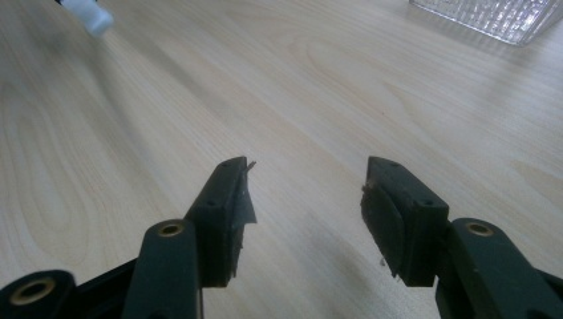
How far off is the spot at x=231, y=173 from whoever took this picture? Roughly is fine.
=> 87 millimeters
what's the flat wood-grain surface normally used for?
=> putting things on
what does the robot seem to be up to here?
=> reaching with an open, empty gripper
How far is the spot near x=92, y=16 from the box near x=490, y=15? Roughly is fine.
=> 265 millimeters
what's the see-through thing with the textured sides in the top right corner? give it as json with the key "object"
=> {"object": "clear container"}
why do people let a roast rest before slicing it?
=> resting helps the meat hold on to its juices so it stays moist when you cut it.
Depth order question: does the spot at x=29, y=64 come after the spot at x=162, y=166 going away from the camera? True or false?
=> true
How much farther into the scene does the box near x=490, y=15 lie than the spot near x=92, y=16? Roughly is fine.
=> 33 millimeters
